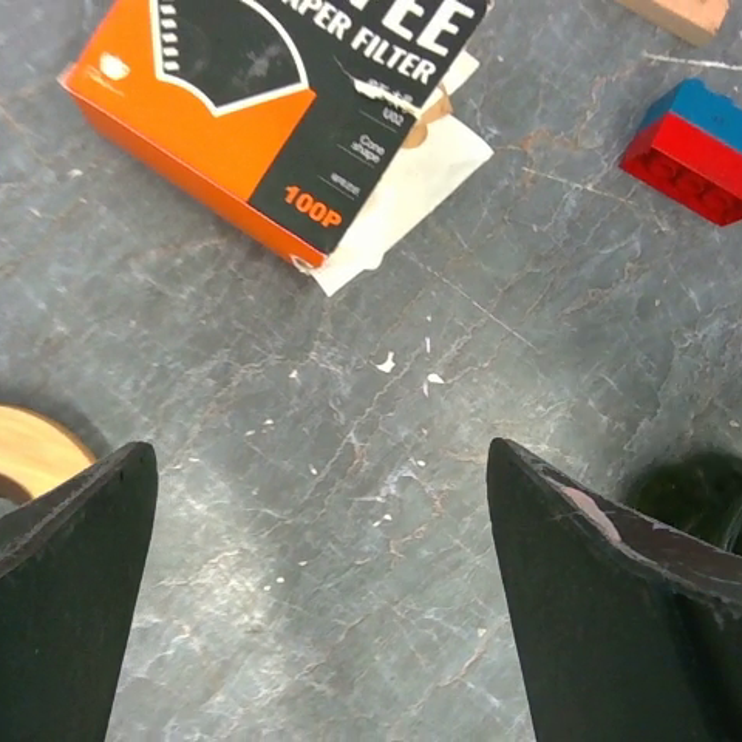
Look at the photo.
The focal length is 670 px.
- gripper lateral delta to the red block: right: 0.181 m
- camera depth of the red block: 0.312 m
